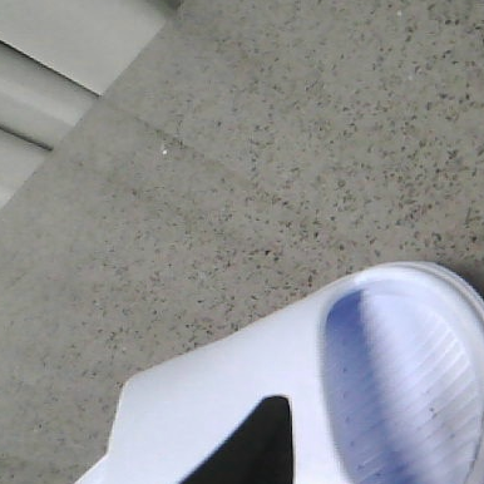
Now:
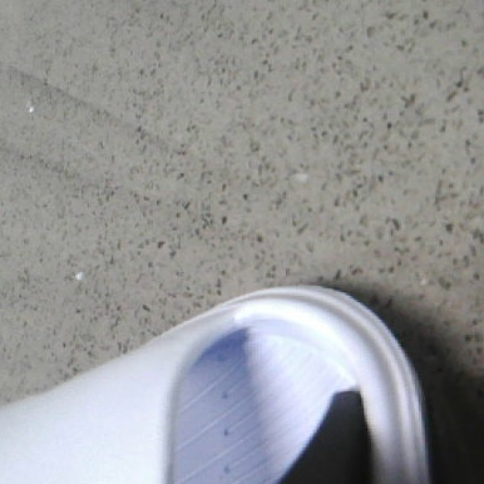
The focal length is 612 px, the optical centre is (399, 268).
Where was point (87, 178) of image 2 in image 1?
[210, 204]
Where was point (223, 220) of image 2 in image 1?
[315, 234]
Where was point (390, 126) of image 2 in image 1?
[438, 171]
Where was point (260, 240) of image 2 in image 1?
[342, 248]
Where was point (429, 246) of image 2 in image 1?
[460, 251]
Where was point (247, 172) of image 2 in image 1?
[335, 201]
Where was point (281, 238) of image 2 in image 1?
[357, 247]
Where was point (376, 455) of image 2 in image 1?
moved
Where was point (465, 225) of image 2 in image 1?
out of view
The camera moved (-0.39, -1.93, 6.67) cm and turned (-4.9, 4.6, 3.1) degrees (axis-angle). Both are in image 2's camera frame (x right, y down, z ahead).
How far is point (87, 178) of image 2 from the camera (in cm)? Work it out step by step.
Match in image 1: (210, 204)
Lens distortion: small
Without the rotation = (210, 204) rotated by (4.9, -4.6, -3.1) degrees = (147, 160)
Parallax in x = 147 − 87 = 60 px
Pixels from centre = 147 − 399 = -252 px
Depth = (focal length × move right − pixels from centre × move ahead) ÷ parallax = (612 × (-0.39) − (-252) × 6.67) ÷ 60 = (-238.68 − (-1680.84)) ÷ 60 = 1442.16 ÷ 60 = 24.0 cm
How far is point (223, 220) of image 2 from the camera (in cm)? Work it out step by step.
Match in image 1: (315, 234)
Lens distortion: small
Without the rotation = (315, 234) rotated by (4.9, -4.6, -3.1) degrees = (260, 186)
Parallax in x = 260 − 223 = 37 px
Pixels from centre = 260 − 399 = -139 px
Depth = (focal length × move right − pixels from centre × move ahead) ÷ parallax = (612 × (-0.39) − (-139) × 6.67) ÷ 37 = (-238.68 − (-927.13)) ÷ 37 = 688.45 ÷ 37 = 18.6 cm
